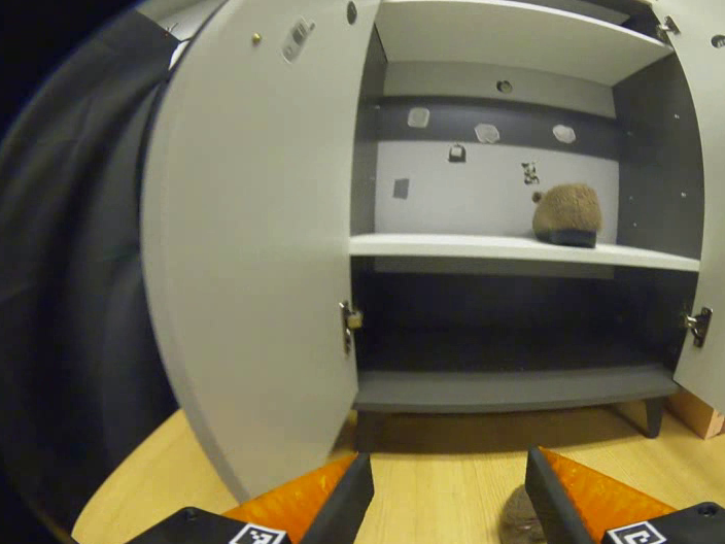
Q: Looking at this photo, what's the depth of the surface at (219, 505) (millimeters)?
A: About 318 mm
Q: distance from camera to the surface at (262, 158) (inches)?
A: About 7.4 in
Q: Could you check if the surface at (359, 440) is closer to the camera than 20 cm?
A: No
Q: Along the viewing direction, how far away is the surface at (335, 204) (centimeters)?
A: About 32.8 cm
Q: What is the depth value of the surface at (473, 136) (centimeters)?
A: About 56.3 cm
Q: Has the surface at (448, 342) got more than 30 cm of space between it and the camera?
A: Yes
